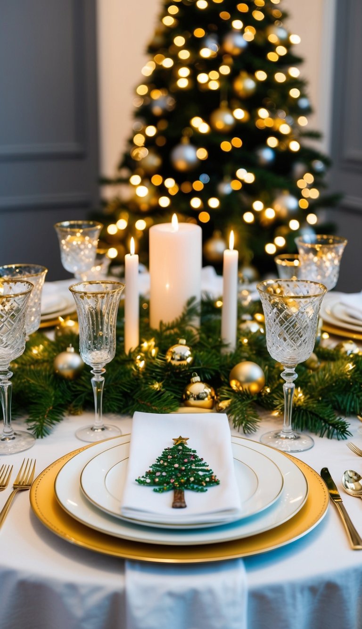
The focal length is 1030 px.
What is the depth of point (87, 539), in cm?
107.7
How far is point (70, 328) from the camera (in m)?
1.622
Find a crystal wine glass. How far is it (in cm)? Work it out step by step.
Pixel: (290, 345)
Endpoints: (286, 451), (292, 279)
Size in the image = √((292 - 286)² + (451 - 279)²) = 172 px
Real size ≈ 22.1 cm
Depth = focal length · real size / size in the image = 1030 · 22.1 / 172 = 132.3 cm
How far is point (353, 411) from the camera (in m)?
1.429
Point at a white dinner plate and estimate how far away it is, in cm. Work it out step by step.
Pixel: (181, 536)
Endpoints: (58, 500), (303, 502)
Size in the image = √((303 - 58)² + (502 - 500)²) = 245 px
Real size ≈ 26.4 cm
Depth = focal length · real size / size in the image = 1030 · 26.4 / 245 = 111.0 cm
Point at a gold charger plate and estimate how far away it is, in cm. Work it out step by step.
Pixel: (173, 553)
Endpoints: (40, 520), (312, 528)
Size in the image = √((312 - 40)² + (528 - 520)²) = 272 px
Real size ≈ 28.7 cm
Depth = focal length · real size / size in the image = 1030 · 28.7 / 272 = 108.7 cm
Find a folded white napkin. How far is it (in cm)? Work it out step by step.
Pixel: (205, 448)
Endpoints: (156, 414), (204, 522)
Size in the image = √((204 - 156)² + (522 - 414)²) = 118 px
Real size ≈ 13.6 cm
Depth = focal length · real size / size in the image = 1030 · 13.6 / 118 = 118.7 cm
